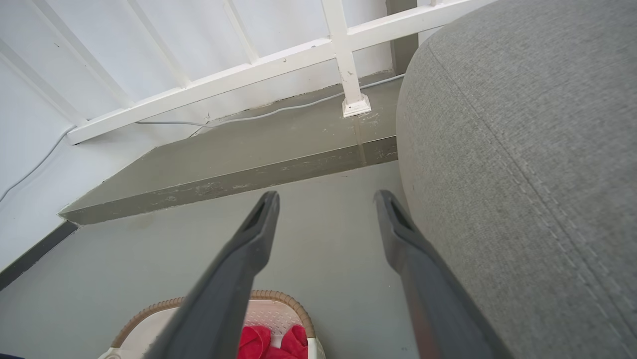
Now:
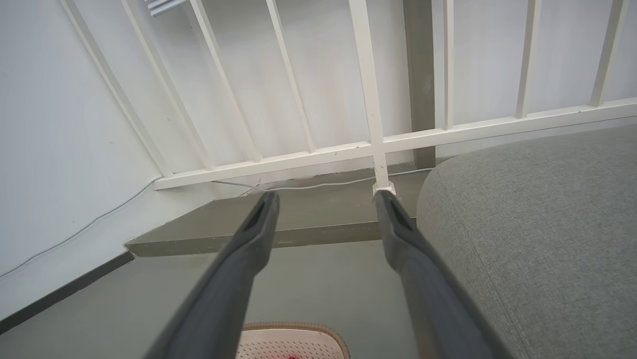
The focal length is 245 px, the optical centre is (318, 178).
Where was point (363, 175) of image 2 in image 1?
[330, 92]
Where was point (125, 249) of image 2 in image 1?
[63, 219]
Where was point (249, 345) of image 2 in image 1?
hidden
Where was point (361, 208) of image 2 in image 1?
[328, 132]
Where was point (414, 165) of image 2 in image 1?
[393, 72]
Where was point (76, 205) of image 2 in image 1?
out of view
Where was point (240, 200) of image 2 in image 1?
[189, 142]
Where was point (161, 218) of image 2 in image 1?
[94, 178]
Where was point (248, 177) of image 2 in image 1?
[191, 113]
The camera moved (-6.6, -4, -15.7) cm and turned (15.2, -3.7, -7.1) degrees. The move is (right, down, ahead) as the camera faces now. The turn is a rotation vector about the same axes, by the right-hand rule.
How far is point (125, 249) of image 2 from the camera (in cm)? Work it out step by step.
Same point in image 1: (63, 219)
Lens distortion: too large to triangulate
Estimated depth ~ 93.9 cm
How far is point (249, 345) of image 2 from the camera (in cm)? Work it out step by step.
Same point in image 1: hidden, so can't triangulate
Estimated depth ~ 44.5 cm
